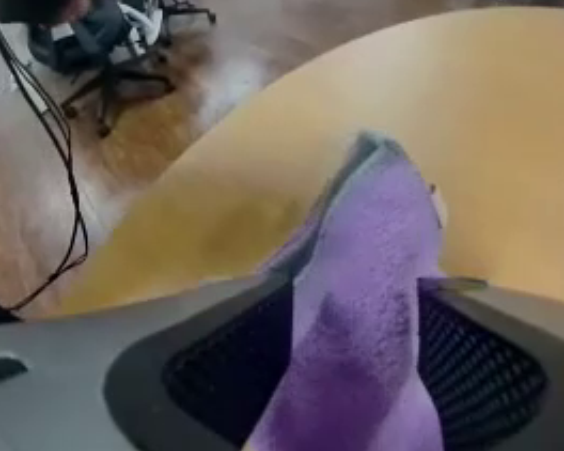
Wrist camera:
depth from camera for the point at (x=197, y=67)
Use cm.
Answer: 169 cm
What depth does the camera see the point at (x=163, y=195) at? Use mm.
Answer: 231 mm
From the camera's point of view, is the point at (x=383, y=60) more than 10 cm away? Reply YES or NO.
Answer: YES
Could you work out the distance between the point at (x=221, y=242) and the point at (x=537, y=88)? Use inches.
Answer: 11 in
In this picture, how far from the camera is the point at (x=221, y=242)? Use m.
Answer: 0.20 m
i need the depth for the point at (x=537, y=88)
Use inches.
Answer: 8 in
